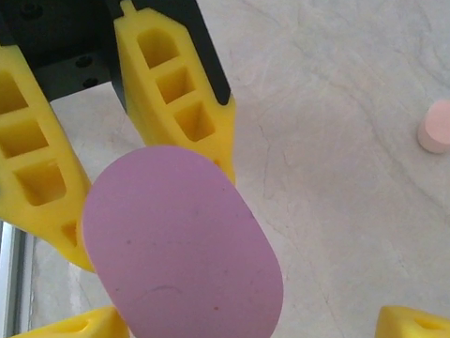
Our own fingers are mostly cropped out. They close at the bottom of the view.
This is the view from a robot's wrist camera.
(1) Report the distance the pink puck lies ahead of the fingertips along the gripper's heading. No need to be exact. Tell me briefly.
Solution: 301 millimetres.
(2) How much lateral travel brings the tool tip in line with the pink puck? No need to be exact. Tell me briefly.
Solution: It comes to 199 millimetres right.
